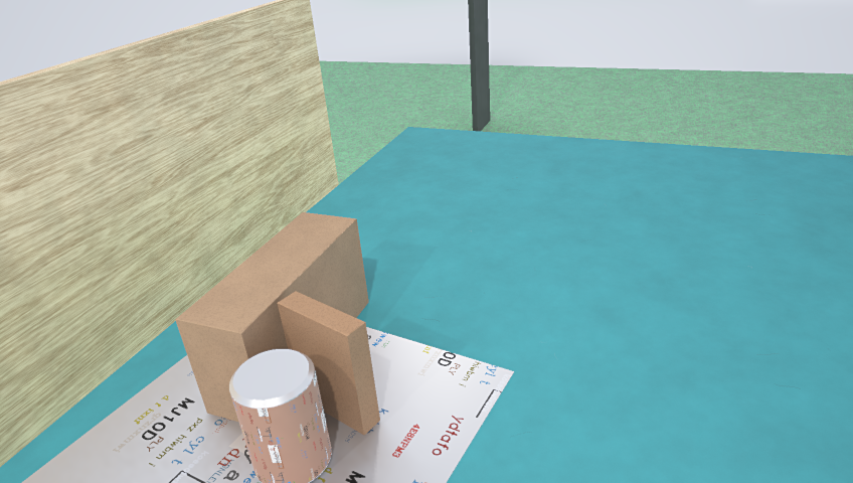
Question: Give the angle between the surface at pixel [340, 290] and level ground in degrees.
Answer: 90 deg

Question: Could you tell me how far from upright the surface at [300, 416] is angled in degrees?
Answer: 0 deg

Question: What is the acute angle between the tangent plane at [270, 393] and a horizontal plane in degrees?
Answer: 1 deg

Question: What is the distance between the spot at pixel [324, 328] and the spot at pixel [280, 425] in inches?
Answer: 3.7 in

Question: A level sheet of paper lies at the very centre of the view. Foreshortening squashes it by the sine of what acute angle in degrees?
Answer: 30 deg

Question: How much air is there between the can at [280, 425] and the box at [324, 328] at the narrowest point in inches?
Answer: 0.9 in

